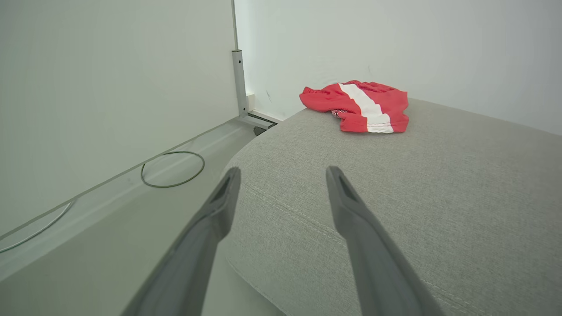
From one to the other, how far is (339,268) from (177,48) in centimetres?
81.5

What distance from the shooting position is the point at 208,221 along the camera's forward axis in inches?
2.93

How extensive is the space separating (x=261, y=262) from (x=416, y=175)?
24.4 centimetres

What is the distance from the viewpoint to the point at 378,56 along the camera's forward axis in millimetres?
675

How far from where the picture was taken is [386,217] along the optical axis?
24.2 centimetres

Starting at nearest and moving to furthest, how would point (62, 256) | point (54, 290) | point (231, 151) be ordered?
1. point (54, 290)
2. point (62, 256)
3. point (231, 151)

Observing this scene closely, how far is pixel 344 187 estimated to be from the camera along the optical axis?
93mm

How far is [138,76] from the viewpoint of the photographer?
0.646 metres

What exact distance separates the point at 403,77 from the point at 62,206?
1.153 meters

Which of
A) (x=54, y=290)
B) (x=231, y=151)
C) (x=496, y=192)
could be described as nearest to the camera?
(x=496, y=192)

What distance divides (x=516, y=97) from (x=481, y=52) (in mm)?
151

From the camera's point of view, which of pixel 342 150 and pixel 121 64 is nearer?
pixel 342 150

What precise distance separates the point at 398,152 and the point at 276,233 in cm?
21.5

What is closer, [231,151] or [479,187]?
[479,187]

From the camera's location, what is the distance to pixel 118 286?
1.567 feet

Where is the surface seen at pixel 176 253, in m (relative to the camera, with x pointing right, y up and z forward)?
(-0.032, -0.026, 0.064)

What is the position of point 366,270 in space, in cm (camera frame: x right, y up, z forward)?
(2.7, -3.2, 6.5)

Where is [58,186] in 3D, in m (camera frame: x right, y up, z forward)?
(-0.632, -0.053, 0.574)

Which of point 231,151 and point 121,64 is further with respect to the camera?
point 231,151

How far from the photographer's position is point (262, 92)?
40.30 inches

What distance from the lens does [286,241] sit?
0.272m

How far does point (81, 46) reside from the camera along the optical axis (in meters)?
0.513

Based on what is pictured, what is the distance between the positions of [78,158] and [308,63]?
82.1 cm
